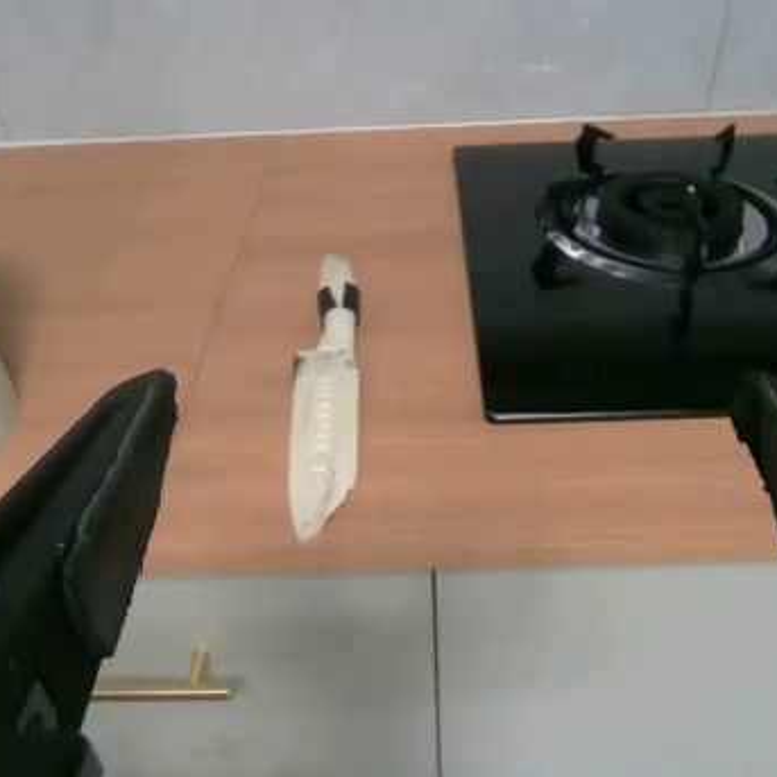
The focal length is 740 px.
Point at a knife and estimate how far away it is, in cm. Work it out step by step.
Location: (325, 370)
Edge pixels: (293, 397), (356, 399)
Size in the image = √((356 − 293)² + (399 − 397)²) = 63 px
True size ≈ 3.9 cm
Distance from the camera = focal length × true size ÷ size in the image = 740 × 3.9 ÷ 63 = 45.8 cm
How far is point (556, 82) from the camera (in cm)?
82.3
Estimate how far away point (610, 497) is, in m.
0.415
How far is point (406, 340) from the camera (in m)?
0.510
